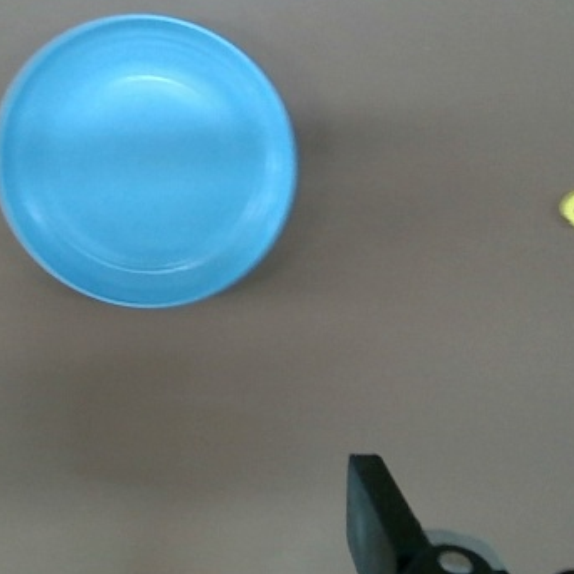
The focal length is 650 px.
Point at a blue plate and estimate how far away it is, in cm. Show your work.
Pixel: (144, 141)
Opposite edges: (143, 15), (143, 307)
Apparent size = 307 - 15 = 292 px
True size ≈ 19.5 cm
Distance from the camera = focal length · true size / apparent size = 650 · 19.5 / 292 = 43.4 cm
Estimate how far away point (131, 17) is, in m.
0.40
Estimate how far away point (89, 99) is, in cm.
43.1
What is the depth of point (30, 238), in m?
0.44
